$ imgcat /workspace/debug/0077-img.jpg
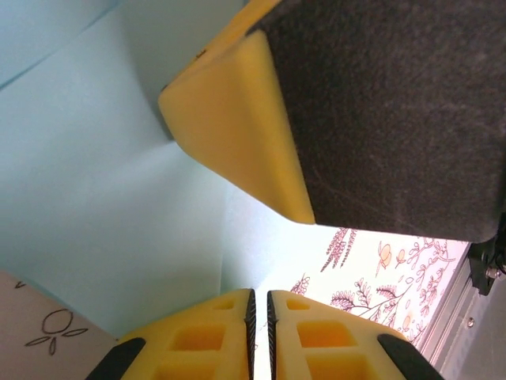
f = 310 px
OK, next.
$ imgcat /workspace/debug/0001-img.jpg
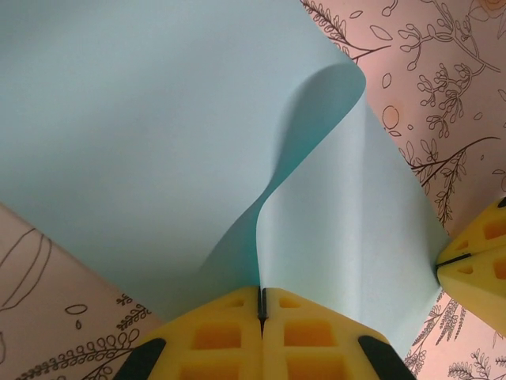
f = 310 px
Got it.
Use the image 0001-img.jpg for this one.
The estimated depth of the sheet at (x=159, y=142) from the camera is 8.1 centimeters.
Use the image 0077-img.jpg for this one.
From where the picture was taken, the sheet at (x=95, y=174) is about 6.8 centimeters away.
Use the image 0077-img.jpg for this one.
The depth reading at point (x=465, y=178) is 4.8 centimeters.
